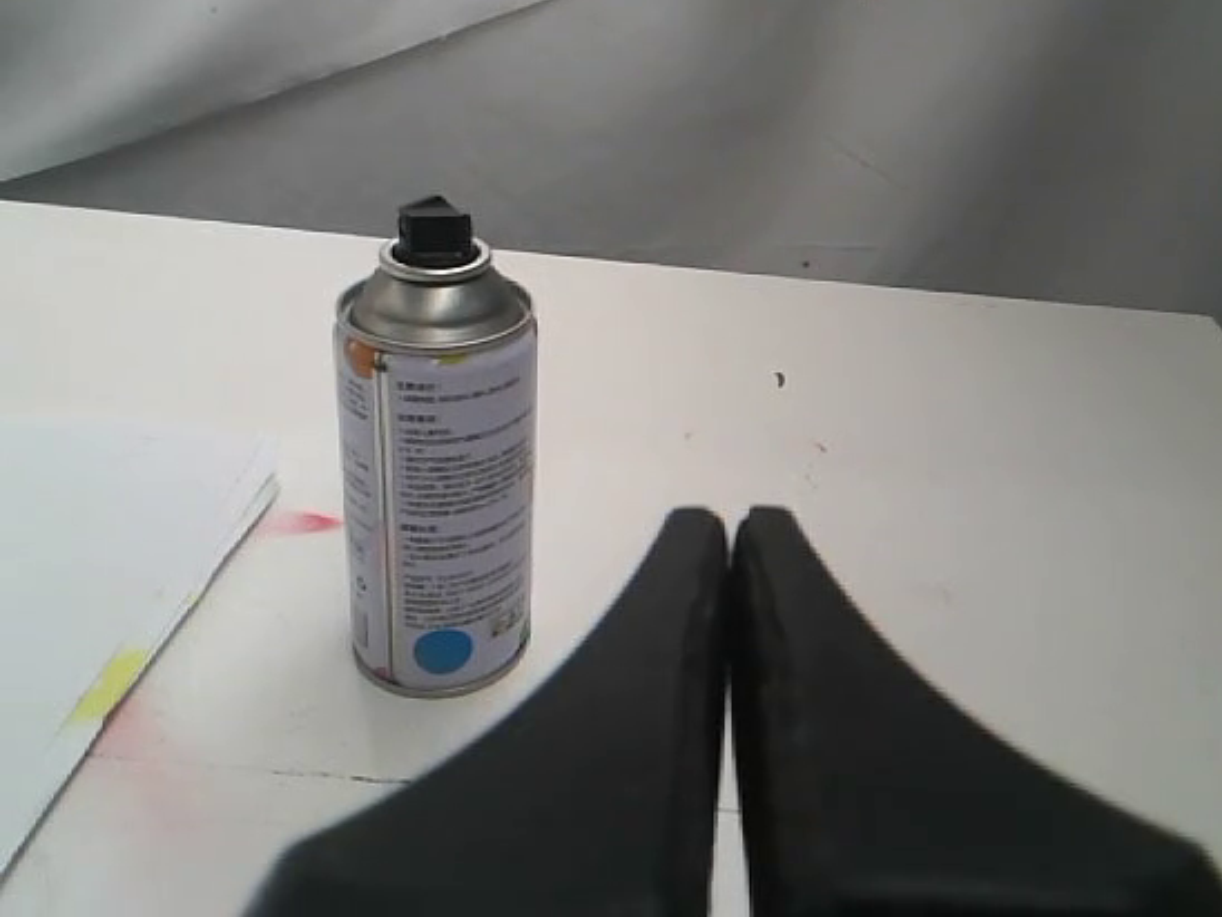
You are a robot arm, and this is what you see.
How much does the spray can measure along its longest side? Tell me briefly. 6.5 inches.
From this photo, how wide is the spray can? Tell me briefly. Something like 2.4 inches.
What's the z-distance of the paper from the camera? Answer in a sentence. Its depth is about 15.9 inches.
